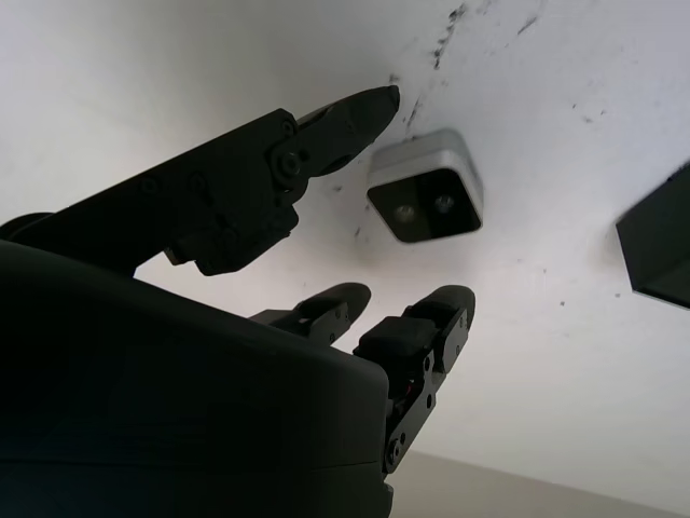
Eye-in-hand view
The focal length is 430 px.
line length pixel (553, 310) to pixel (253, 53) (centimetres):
20
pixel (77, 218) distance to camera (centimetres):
7
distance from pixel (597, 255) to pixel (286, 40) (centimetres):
17
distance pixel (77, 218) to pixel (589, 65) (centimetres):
15
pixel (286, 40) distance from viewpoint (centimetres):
15
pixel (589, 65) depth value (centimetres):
14
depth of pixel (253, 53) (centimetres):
16
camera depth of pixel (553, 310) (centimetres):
24
